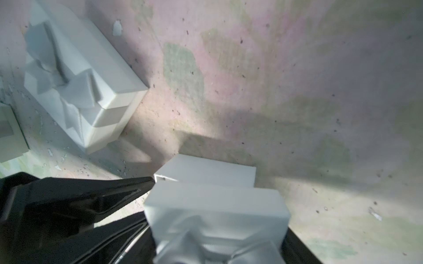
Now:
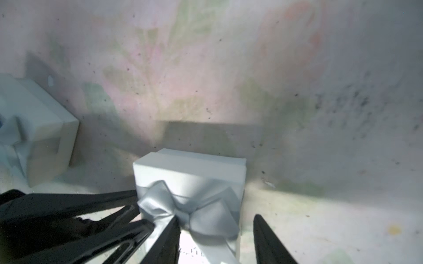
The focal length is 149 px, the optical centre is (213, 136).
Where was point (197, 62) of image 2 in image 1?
[354, 59]
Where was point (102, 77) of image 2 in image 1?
[198, 42]
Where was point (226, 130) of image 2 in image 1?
[351, 150]
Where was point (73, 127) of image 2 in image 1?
[141, 96]
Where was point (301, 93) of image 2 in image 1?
out of view
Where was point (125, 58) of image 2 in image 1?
[243, 25]
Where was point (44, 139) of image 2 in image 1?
[117, 107]
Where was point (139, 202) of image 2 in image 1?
moved
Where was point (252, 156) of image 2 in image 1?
[371, 184]
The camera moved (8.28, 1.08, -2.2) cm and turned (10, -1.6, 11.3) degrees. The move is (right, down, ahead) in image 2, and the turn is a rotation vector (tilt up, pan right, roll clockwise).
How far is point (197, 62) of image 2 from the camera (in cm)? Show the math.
In image 1: (354, 59)
Lens distortion: small, but non-square pixels can throw off triangulation
Estimated depth ≈ 10.8 cm
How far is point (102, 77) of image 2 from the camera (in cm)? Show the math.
In image 1: (198, 42)
Lens distortion: small, but non-square pixels can throw off triangulation
Estimated depth ≈ 13.4 cm
